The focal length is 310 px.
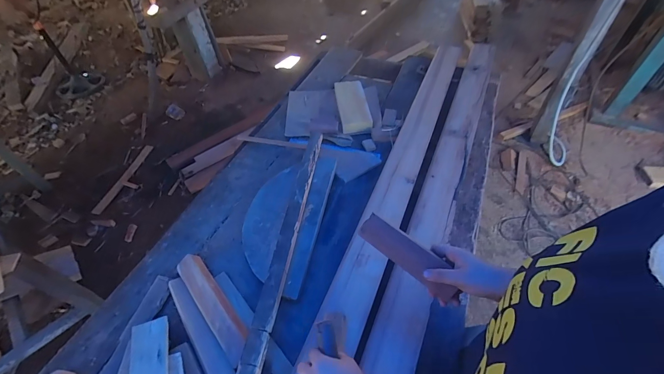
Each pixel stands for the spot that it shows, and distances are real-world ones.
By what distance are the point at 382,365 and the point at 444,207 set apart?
418 millimetres

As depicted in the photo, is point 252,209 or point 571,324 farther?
point 252,209

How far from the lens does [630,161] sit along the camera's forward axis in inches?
82.85

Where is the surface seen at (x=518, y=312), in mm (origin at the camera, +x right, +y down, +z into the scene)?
(170, 114, 280)

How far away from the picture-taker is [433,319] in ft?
2.32

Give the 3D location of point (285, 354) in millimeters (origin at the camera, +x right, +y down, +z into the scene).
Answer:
(-99, 356, 654)

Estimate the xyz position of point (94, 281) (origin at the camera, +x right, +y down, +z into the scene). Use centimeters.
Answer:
(-119.6, 47.8, 155.1)

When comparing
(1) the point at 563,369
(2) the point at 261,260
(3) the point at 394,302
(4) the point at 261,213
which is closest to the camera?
(1) the point at 563,369

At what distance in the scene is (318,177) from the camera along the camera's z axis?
3.038 feet

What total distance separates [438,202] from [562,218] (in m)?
1.36

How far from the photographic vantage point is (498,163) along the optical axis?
202.7 cm

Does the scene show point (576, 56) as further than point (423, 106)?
Yes

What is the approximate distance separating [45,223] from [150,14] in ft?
5.21

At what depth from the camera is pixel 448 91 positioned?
4.102 feet

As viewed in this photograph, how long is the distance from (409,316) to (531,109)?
2.43m

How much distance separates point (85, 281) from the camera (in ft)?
5.06

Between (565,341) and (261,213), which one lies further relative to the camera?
(261,213)

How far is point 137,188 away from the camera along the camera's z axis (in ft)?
6.49

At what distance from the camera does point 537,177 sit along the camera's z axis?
6.372 feet

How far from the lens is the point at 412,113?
1.14m

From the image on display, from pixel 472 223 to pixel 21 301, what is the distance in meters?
1.94

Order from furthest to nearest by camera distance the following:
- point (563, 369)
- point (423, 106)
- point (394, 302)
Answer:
point (423, 106)
point (394, 302)
point (563, 369)

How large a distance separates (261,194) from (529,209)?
1.61m
